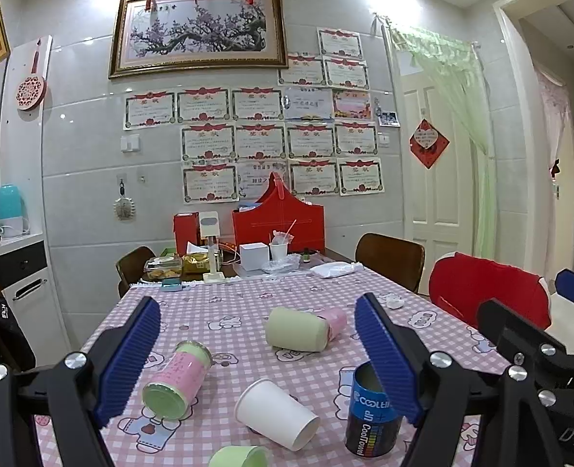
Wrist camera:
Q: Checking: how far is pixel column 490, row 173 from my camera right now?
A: 73.0 in
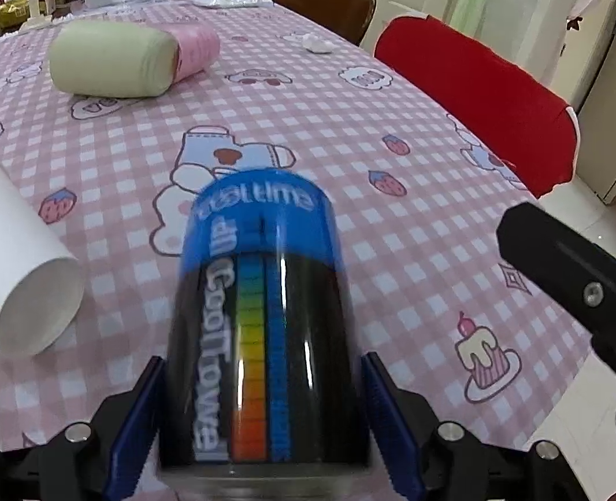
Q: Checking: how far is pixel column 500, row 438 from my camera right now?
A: 5.7 in
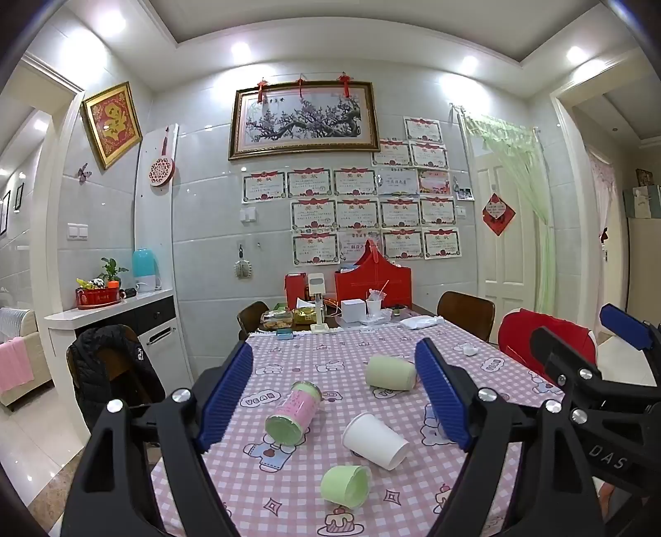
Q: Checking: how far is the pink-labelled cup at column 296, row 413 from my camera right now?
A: 14.6 in
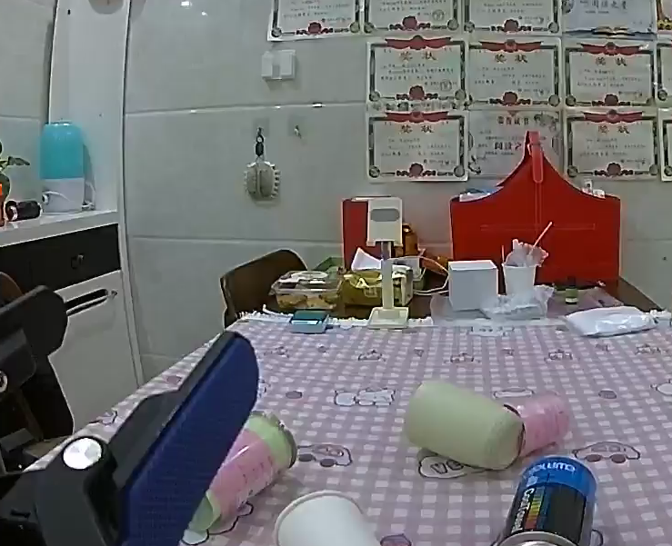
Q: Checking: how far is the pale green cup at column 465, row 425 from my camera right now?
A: 20.2 in
